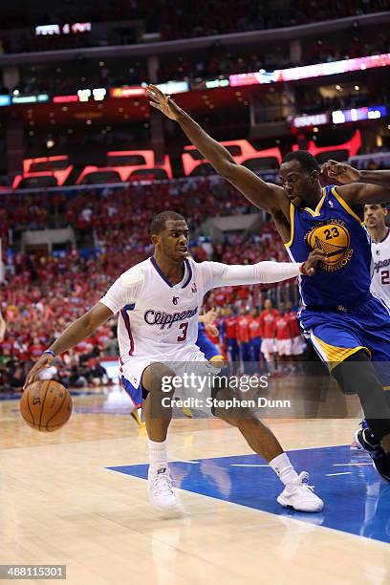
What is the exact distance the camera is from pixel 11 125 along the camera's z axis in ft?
131

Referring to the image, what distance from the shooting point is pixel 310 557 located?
3707 mm

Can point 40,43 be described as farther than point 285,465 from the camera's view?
Yes

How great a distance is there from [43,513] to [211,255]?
2489 centimetres

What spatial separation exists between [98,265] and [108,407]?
16.4 m

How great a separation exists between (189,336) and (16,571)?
84.4 inches

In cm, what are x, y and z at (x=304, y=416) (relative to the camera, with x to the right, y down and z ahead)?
(160, 181, 1133)

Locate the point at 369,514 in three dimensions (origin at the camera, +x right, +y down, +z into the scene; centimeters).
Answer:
(104, 132, 461)

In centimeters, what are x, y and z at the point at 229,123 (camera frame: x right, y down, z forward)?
(184, -890, 4097)

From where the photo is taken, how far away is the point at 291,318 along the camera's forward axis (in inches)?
675

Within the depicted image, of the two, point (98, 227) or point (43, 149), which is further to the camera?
point (43, 149)

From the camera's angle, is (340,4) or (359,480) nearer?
(359,480)

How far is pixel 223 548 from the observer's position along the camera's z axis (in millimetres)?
4027

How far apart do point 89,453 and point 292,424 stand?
10.0 feet

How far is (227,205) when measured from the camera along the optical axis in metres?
34.4

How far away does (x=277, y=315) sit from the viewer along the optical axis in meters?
17.7

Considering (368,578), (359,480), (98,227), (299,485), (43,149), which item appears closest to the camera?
(368,578)

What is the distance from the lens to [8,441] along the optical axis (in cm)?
945

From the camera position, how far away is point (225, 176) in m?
5.44

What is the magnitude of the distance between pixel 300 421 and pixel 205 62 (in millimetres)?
31841

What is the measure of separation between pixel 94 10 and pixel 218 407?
40.1 meters

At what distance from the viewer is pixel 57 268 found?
3028 centimetres

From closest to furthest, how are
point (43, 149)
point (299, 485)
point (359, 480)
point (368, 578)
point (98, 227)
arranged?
point (368, 578)
point (299, 485)
point (359, 480)
point (98, 227)
point (43, 149)
